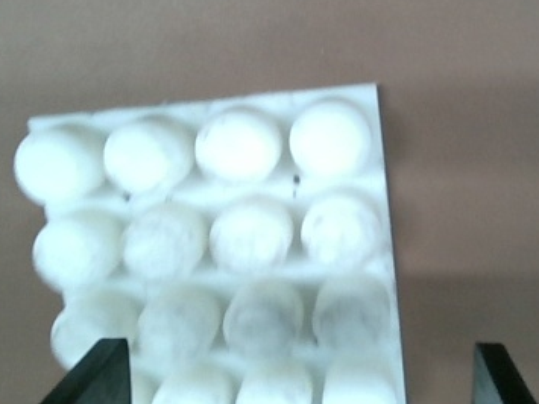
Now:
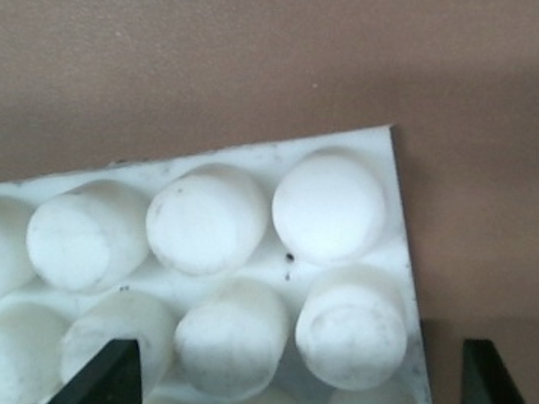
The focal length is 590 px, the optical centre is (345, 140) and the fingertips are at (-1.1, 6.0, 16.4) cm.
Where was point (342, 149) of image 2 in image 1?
[341, 98]
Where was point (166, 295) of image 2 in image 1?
[201, 205]
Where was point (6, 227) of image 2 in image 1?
[87, 144]
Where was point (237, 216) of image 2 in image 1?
[263, 143]
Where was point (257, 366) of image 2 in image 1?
[271, 255]
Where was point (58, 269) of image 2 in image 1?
[127, 176]
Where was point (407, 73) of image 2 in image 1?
[391, 45]
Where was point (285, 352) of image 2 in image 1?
[291, 246]
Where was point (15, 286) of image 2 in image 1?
[91, 189]
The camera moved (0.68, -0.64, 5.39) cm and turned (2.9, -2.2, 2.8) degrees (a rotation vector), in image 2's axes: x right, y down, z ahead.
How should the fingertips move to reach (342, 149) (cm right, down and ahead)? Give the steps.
Match in image 1: (341, 98)
Lens distortion: small
With the camera's turn undone = (341, 98) rotated by (-2.9, 2.2, -2.8) degrees = (362, 128)
Shift in y = 128 - 149 = -21 px
Pixels from centre = 128 - 140 = -12 px
Depth = (focal length × move down - pixels from centre × move ahead) / shift = (590 × (-0.64) - (-12) × 5.39) / (-21) = (-377.6 - (-64.68)) / (-21) = -312.92 / (-21) = 14.9 cm
Right of the camera = (x - centre x) × depth / focal length = (342 - 345) × 14.9 / 590 = -0.1 cm
Down from the camera = (y - centre y) × depth / focal length = (149 - 140) × 14.9 / 590 = 0.2 cm
Offset = (right, down, depth) - fingertips = (-0.1, 0.2, 14.9) - (-1.1, 6.0, 16.4) = (1.0, -5.8, -1.5) cm
Would the fingertips close on that exact spot? no
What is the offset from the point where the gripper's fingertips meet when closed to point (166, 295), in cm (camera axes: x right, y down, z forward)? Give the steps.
Match in image 1: (201, 205)
Lens distortion: small
With the camera's turn undone = (201, 205) rotated by (-2.9, 2.2, -2.8) degrees = (228, 241)
Shift in x = 228 - 166 = 62 px
Pixels from centre = 228 - 345 = -117 px
Depth = (focal length × move right - pixels from centre × move ahead) / shift = (590 × 0.68 - (-117) × 5.39) / 62 = (401.2 - (-630.63)) / 62 = 1031.83 / 62 = 16.6 cm
Right of the camera = (x - centre x) × depth / focal length = (166 - 345) × 16.6 / 590 = -5.0 cm
Down from the camera = (y - centre y) × depth / focal length = (295 - 140) × 16.6 / 590 = 4.4 cm
Offset = (right, down, depth) - fingertips = (-5.0, 4.4, 16.6) - (-1.1, 6.0, 16.4) = (-3.9, -1.6, 0.2) cm
Would the fingertips close on that exact spot? maybe
